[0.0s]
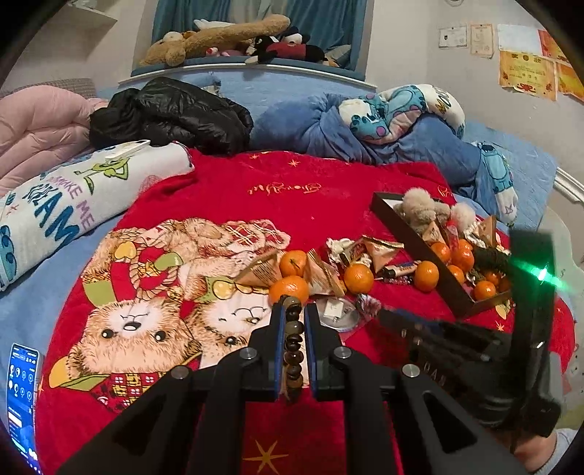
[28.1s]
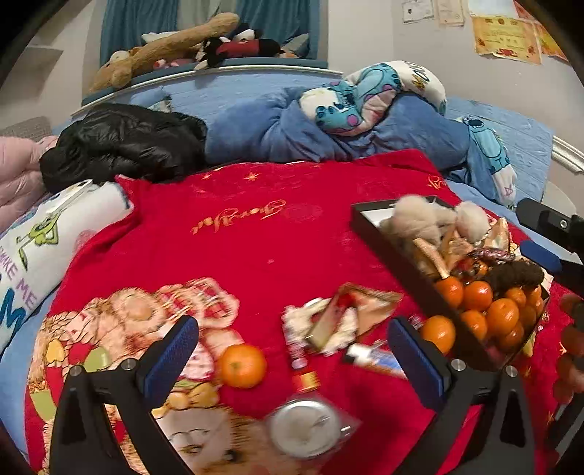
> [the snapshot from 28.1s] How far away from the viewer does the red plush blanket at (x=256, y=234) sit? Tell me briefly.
Approximately 34.5 cm.
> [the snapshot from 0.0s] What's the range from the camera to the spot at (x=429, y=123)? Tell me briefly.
Approximately 62.7 cm.
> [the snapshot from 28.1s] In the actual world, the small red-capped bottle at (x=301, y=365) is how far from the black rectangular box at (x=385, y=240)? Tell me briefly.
Around 18.9 cm, point to point.
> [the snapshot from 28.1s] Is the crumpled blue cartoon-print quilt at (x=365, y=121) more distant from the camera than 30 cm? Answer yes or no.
yes
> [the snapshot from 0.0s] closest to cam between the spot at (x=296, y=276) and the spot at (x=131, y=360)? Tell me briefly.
The spot at (x=131, y=360), by the look of it.
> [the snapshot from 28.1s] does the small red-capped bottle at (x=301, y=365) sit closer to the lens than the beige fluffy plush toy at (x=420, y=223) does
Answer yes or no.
yes
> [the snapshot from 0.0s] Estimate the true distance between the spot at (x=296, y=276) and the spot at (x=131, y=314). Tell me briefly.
approx 18.3 cm
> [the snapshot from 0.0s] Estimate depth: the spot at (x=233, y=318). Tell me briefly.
20.9 cm.
